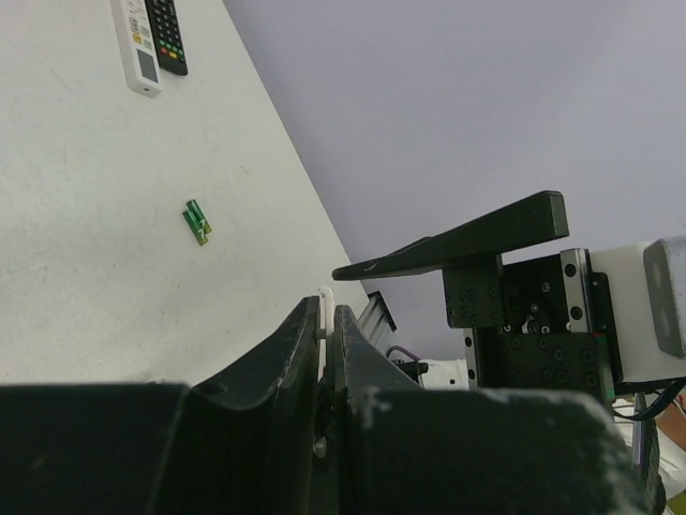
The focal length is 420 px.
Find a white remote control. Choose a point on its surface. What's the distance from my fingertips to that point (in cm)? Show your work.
Where the fingertips would meet: at (326, 310), depth ~ 14.9 cm
White remote control: at (136, 45), depth ~ 48.0 cm
Ahead = object depth - fingertip depth = 48.0 - 14.9 = 33.1 cm
Right of the fingertips ~ -23.0 cm
Down from the fingertips ~ -26.7 cm
Distance = sqrt(ahead**2 + right**2 + down**2) = sqrt(33.1**2 + (-23.0)**2 + (-26.7)**2) = 48.3 cm
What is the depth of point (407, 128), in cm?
73.0
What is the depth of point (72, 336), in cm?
33.8
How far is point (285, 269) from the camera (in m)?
0.625
